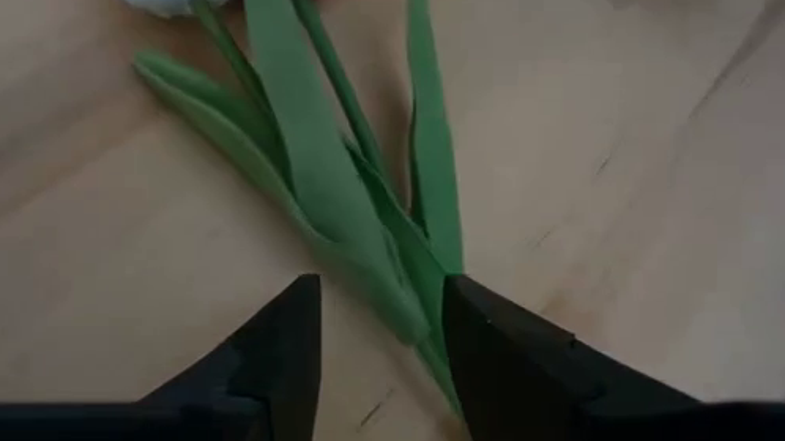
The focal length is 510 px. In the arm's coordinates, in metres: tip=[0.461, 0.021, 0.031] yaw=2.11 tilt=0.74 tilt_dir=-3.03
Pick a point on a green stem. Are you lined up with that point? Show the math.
Green stem: pixel (368, 207)
Spot straight below the gripper: (342, 313)
Offset right in the image ≈ 0.000 m
Offset up in the image ≈ 0.023 m
Image right, in the arm's axes = (cos(yaw), sin(yaw)) = (cos(2.11), sin(2.11)) = (-0.513, 0.858)
Image up, in the arm's axes = (-sin(yaw), cos(yaw)) = (-0.858, -0.513)
Move = offset right × image right + offset up × image up = 0.000 × (-0.513, 0.858) + 0.023 × (-0.858, -0.513) = (-0.020, -0.012) m
Target = tip + move = (0.461, 0.021) + (-0.020, -0.012) = (0.441, 0.009) m
Distance to move = √((-0.020)² + (-0.012)²) = 0.023 m
Lined up (within 0.02 m)? 0.023 ≥ 0.02, so no
